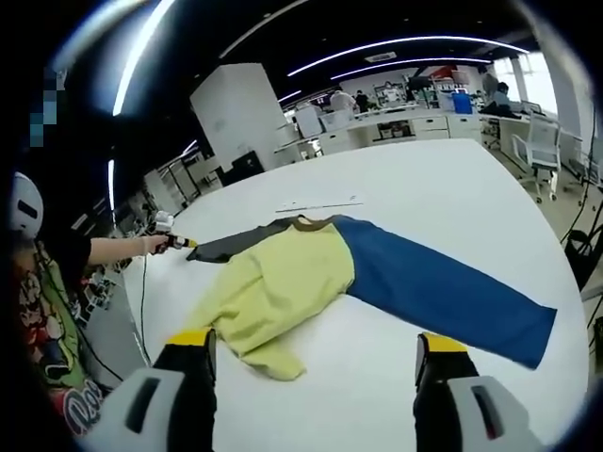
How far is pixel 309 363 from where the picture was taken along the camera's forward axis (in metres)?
0.208

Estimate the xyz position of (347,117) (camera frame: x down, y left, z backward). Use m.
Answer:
(-1.531, -0.421, -2.101)

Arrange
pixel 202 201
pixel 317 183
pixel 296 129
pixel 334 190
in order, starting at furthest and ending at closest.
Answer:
pixel 296 129 → pixel 202 201 → pixel 317 183 → pixel 334 190

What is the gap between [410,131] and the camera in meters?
3.607

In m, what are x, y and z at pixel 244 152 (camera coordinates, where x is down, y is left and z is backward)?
(-1.337, 1.036, -2.662)

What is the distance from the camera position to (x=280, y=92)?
4481mm

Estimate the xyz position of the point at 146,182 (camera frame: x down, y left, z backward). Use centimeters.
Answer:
(-164.0, 467.4, -393.5)

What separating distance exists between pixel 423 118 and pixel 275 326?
2254 millimetres

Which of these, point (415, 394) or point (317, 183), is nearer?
point (415, 394)

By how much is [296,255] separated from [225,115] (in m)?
3.084

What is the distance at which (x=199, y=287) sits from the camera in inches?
17.11

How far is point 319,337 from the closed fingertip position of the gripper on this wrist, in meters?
0.126

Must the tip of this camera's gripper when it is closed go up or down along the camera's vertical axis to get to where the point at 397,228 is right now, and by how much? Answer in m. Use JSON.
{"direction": "up", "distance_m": 0.078}

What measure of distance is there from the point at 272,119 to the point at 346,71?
11.717 ft

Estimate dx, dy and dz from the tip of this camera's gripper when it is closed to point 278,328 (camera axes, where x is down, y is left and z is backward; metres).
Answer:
(0.056, 0.055, -0.105)

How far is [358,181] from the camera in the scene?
590mm

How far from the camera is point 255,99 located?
8.144 feet

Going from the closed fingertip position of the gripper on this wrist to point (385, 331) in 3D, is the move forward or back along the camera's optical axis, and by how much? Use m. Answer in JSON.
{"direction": "forward", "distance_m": 0.078}

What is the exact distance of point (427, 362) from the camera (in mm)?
69

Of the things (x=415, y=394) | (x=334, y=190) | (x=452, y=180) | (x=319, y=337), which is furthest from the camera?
(x=334, y=190)

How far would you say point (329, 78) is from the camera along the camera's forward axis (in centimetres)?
435.9

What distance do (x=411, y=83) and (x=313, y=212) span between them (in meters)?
5.705

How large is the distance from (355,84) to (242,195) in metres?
5.764

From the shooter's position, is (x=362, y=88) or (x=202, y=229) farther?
(x=362, y=88)

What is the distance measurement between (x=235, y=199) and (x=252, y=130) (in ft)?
6.905

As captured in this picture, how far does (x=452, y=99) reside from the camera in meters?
1.424

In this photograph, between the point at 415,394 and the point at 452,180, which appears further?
the point at 452,180
